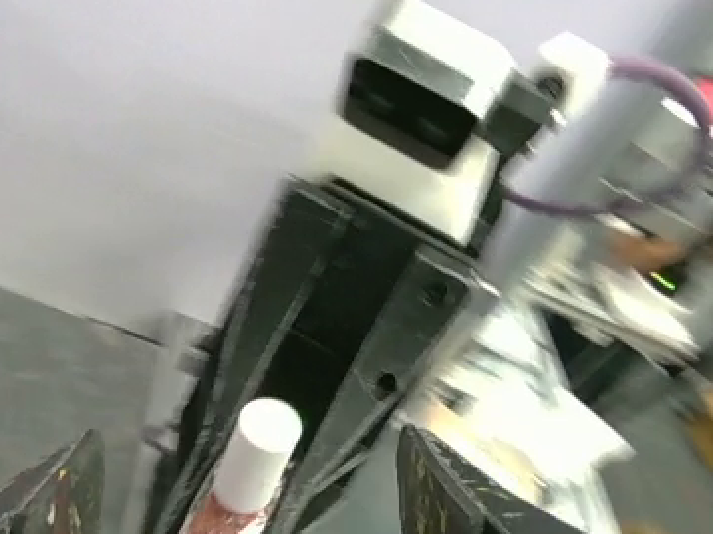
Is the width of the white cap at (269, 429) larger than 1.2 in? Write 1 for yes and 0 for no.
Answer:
0
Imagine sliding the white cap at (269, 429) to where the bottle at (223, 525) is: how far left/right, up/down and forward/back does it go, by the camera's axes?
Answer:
0.5 in to the left, 1.0 in down and 0.7 in forward.
